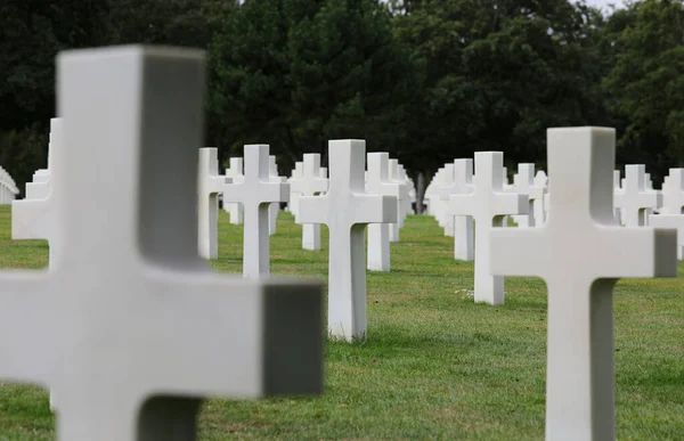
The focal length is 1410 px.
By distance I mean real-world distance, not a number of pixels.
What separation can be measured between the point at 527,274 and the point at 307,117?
43.7 meters

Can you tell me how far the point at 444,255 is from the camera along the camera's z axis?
2156 centimetres

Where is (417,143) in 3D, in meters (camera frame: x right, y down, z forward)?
(2.99, -3.05, 55.56)

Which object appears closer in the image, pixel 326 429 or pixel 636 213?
pixel 326 429

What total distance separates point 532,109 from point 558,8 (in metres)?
5.56

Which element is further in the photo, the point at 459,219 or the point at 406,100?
the point at 406,100

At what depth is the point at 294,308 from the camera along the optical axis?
2.45 metres

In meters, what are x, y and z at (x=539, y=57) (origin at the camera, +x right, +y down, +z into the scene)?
(7.78, -6.41, 55.50)

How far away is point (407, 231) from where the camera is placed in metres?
29.5

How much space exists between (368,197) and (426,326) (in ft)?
5.25

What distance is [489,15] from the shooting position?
57.7 metres

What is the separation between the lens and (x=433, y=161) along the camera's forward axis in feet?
188

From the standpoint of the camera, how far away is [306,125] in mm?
47844

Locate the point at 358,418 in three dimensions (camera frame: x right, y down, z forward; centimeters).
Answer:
(8, 99, 701)

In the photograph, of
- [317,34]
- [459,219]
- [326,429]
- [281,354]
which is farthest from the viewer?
[317,34]

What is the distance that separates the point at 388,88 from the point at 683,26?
13.7m

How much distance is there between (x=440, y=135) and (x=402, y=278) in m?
38.6

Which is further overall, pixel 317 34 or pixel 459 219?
pixel 317 34

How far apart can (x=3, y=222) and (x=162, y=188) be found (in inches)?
901

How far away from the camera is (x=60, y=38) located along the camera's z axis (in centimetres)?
4719

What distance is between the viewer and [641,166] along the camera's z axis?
21.7 m

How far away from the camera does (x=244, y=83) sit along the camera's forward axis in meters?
48.4

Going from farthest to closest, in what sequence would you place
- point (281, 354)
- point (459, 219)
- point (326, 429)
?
point (459, 219) > point (326, 429) > point (281, 354)
